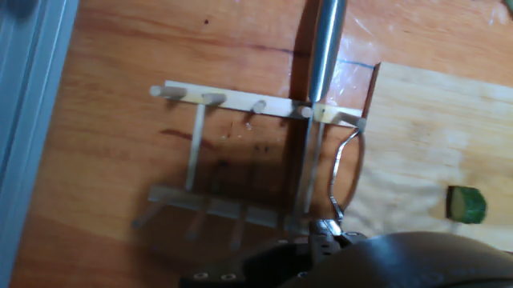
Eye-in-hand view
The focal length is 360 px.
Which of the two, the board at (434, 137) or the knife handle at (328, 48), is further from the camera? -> The board
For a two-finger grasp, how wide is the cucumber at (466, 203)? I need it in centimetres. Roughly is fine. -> 4 centimetres
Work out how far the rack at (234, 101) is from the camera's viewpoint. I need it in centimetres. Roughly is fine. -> 39 centimetres
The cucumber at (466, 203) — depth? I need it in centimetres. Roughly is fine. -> 36 centimetres
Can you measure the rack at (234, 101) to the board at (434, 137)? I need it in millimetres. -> 215 millimetres
